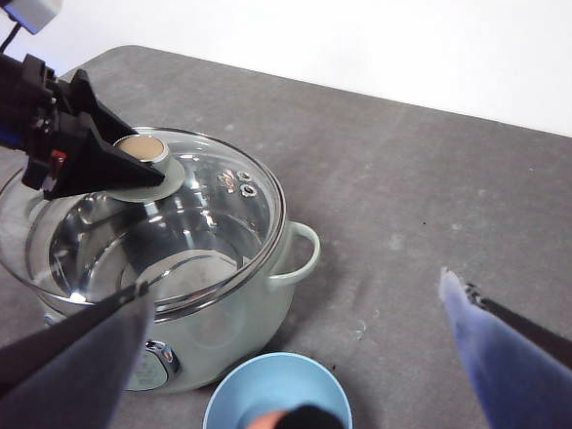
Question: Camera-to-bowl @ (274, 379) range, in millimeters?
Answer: 412 mm.

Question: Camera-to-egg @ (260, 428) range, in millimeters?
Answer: 373 mm.

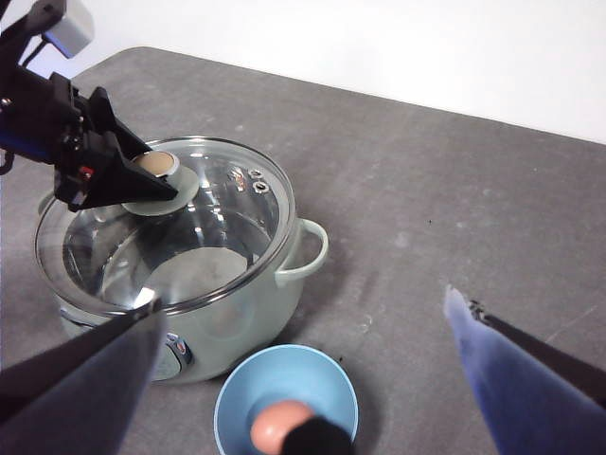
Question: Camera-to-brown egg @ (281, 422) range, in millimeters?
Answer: 368 mm.

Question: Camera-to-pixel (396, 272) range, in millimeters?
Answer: 532 mm.

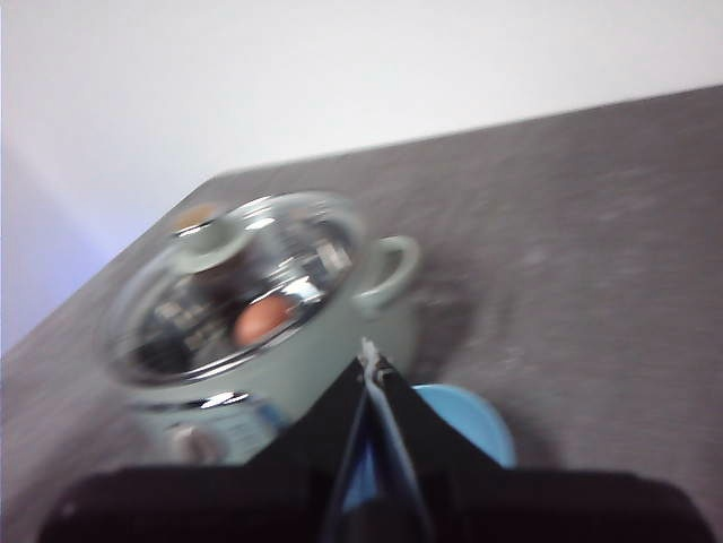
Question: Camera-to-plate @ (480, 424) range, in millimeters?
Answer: 337 mm.

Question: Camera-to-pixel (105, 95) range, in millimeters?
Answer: 1089 mm.

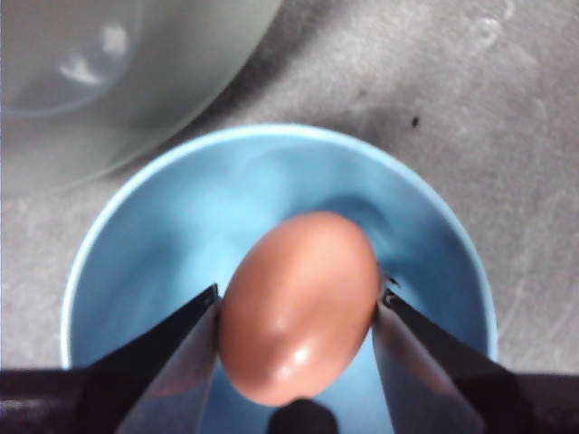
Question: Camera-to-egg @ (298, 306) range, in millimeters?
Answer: 105 mm.

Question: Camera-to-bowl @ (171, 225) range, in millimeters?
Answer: 137 mm.

